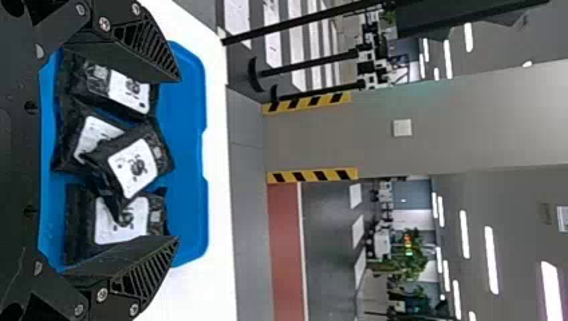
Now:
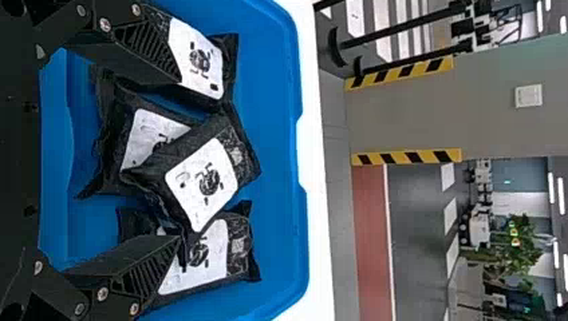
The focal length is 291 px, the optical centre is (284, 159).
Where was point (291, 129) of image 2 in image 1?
[198, 137]
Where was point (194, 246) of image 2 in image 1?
[123, 213]
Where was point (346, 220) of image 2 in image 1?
[261, 234]
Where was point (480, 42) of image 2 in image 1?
[380, 81]
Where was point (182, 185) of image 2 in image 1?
[119, 166]
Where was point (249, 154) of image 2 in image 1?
[167, 153]
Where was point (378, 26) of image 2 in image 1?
[294, 59]
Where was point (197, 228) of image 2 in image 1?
[128, 195]
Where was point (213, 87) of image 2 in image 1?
[141, 105]
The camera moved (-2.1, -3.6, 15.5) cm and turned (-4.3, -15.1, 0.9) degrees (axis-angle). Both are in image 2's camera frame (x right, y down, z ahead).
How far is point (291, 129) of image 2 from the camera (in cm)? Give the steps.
In image 1: (198, 137)
Lens distortion: small
Without the rotation = (198, 137) rotated by (4.3, 15.1, -0.9) degrees = (276, 117)
Shift in x = 276 - 291 = -15 px
Pixels from centre = 276 - 284 = -8 px
Depth = (focal length · move right - pixels from centre · move ahead) / shift = (291 · (-2.1) - (-8) · 15.5) / (-15) = (-611.1 - (-124)) / (-15) = -487.1 / (-15) = 32.5 cm
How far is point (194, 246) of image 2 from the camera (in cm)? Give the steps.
In image 1: (123, 213)
Lens distortion: small
Without the rotation = (123, 213) rotated by (4.3, 15.1, -0.9) degrees = (214, 188)
Shift in y = 188 - 246 = -58 px
Pixels from centre = 188 - 159 = 29 px
Depth = (focal length · move down - pixels from centre · move ahead) / shift = (291 · (-3.6) - 29 · 15.5) / (-58) = (-1047.6 - 449.5) / (-58) = -1497.1 / (-58) = 25.8 cm
